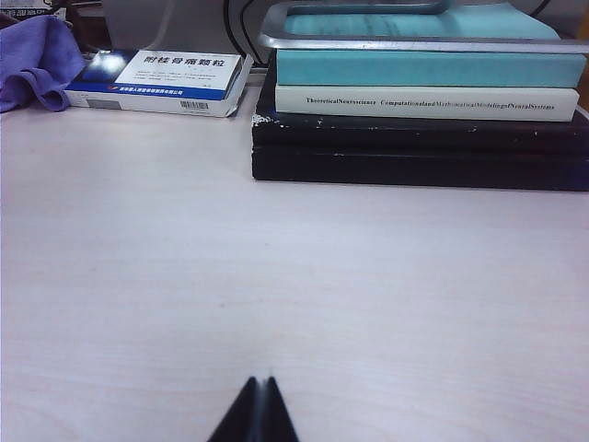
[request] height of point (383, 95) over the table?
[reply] 0.066 m
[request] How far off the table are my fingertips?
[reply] 0.113 m
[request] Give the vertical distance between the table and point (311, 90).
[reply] 0.067 m
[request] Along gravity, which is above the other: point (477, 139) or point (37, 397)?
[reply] Point (477, 139)
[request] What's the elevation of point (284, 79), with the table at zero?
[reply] 0.075 m
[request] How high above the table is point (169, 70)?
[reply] 0.032 m
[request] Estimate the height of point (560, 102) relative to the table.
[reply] 0.066 m
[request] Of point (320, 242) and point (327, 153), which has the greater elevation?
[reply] Point (327, 153)
